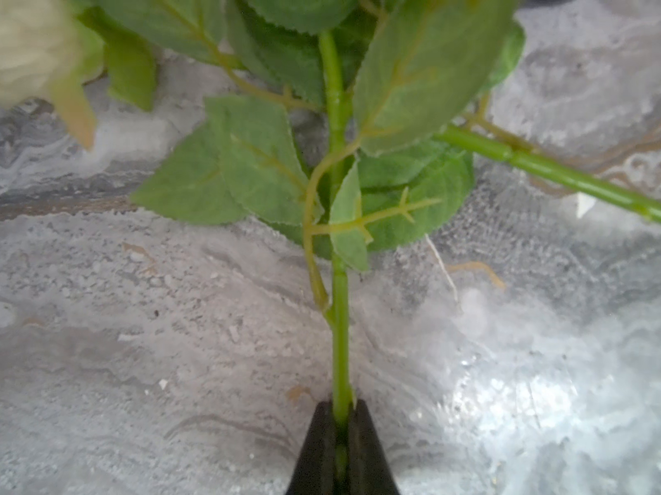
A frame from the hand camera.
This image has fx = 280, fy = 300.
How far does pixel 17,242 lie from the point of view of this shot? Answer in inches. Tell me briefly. About 4.2 in.
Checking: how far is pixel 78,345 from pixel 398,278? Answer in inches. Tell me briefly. About 4.7 in, straight-line.
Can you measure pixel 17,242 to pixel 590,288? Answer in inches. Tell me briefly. About 7.9 in apart.
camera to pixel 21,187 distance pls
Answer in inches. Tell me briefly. Somewhere near 4.2 in.
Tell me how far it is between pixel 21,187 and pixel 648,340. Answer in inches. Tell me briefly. 8.6 in
